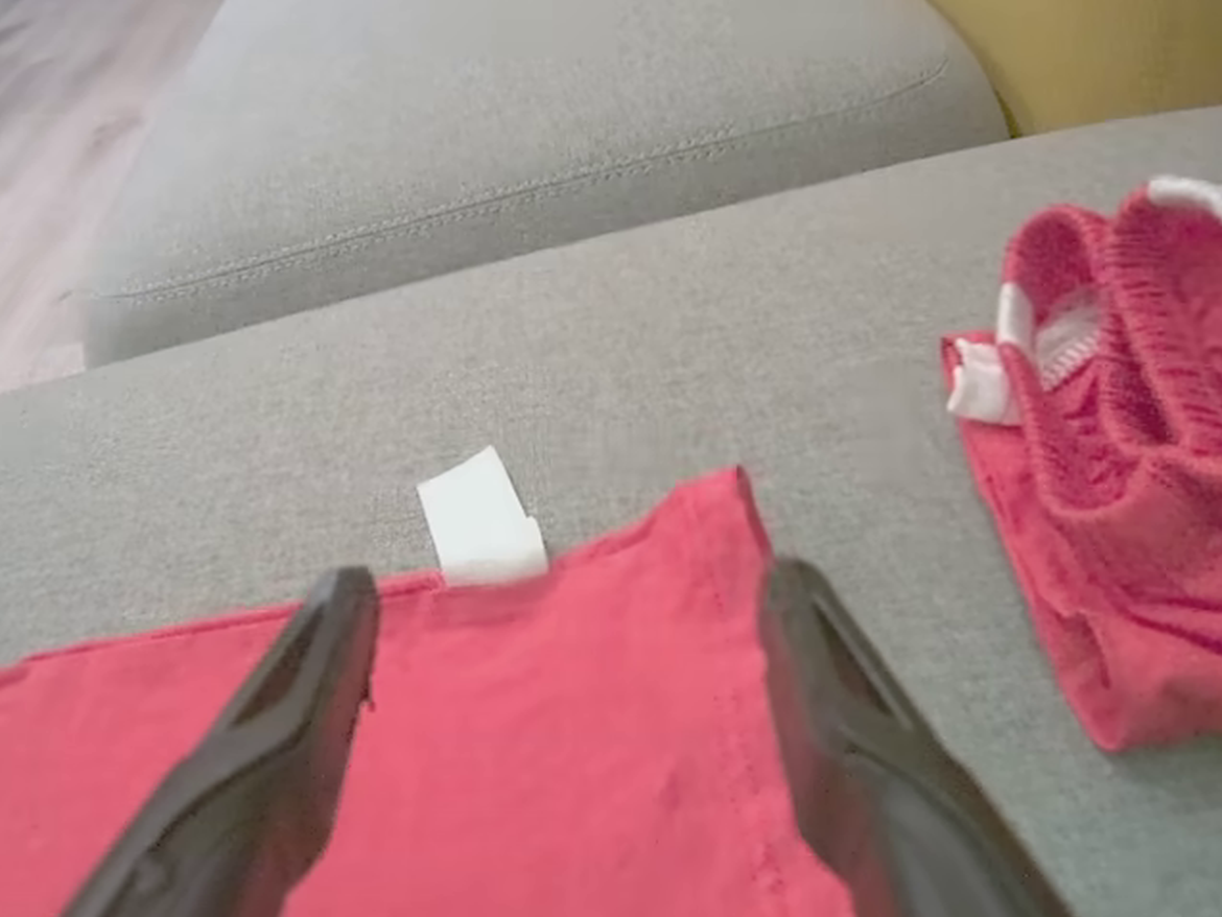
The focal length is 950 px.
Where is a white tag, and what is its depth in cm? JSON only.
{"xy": [480, 518], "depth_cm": 25.4}
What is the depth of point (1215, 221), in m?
0.188
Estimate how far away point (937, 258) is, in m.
0.304
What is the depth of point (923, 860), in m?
0.071
